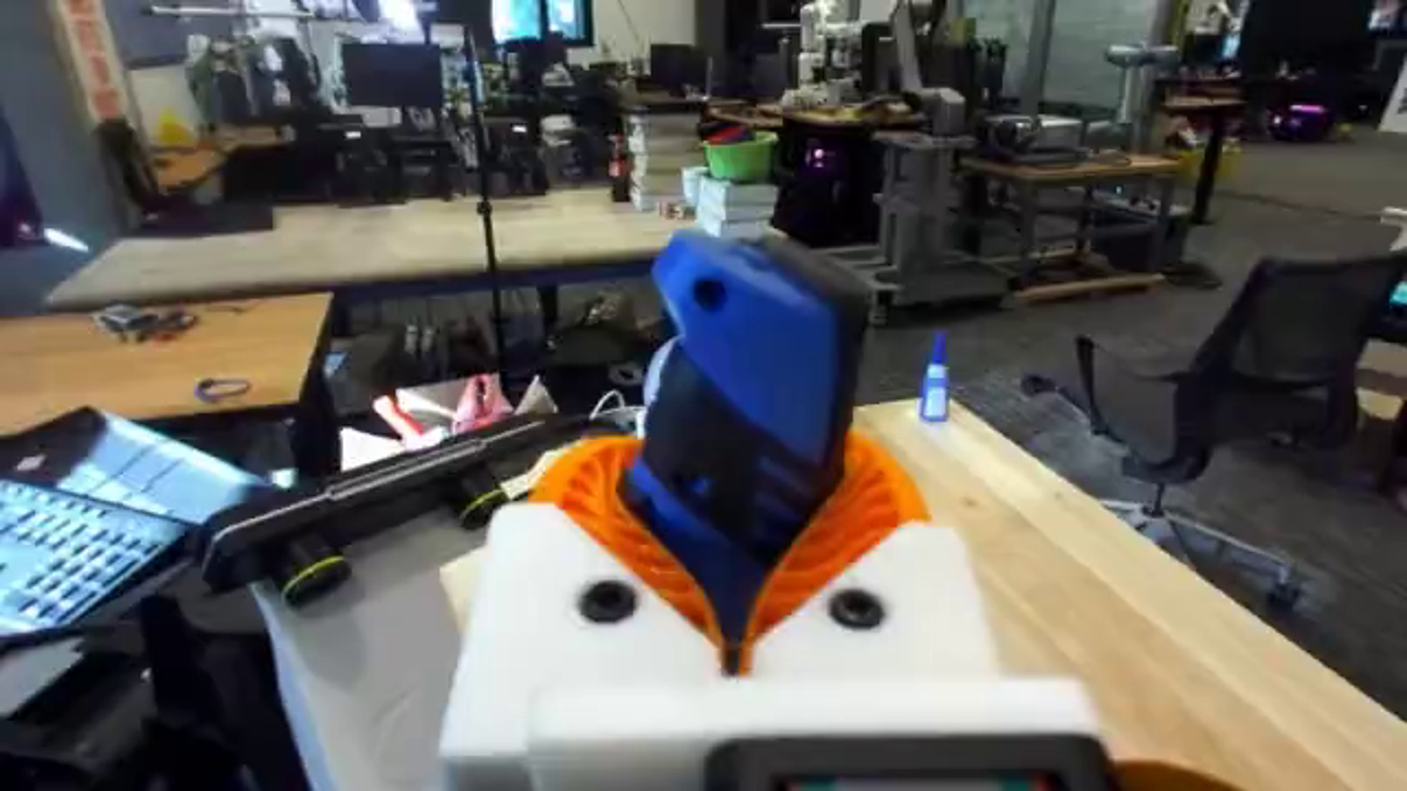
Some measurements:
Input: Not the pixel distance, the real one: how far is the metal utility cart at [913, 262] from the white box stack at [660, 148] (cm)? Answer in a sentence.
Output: My estimate is 175.6 cm.
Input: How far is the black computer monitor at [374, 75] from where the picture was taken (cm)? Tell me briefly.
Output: About 484.3 cm.
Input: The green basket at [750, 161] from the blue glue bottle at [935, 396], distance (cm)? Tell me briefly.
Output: Around 147.5 cm.
